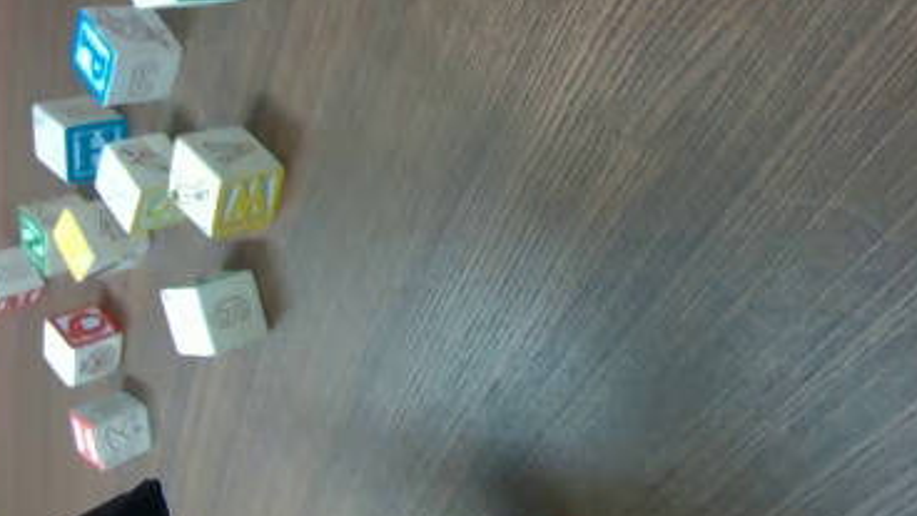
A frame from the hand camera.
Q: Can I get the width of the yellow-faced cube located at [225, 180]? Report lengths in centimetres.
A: 4 cm.
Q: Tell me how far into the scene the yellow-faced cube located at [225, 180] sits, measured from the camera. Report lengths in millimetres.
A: 304 mm.
